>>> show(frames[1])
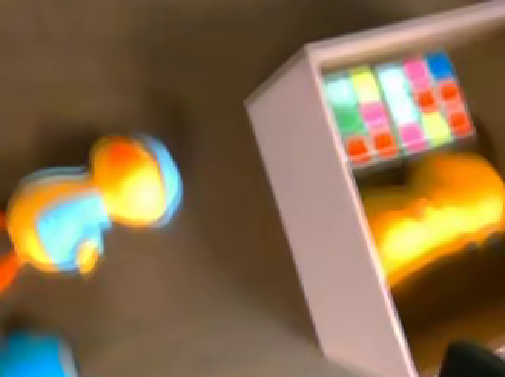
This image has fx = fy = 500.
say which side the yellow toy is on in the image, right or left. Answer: right
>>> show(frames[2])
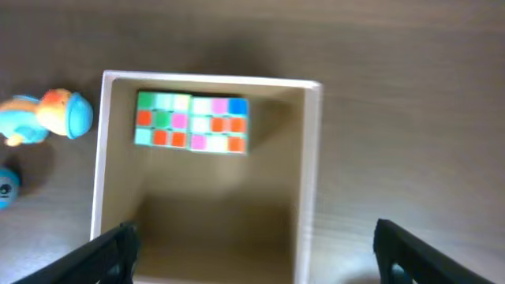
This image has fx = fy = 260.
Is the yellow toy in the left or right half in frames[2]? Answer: left
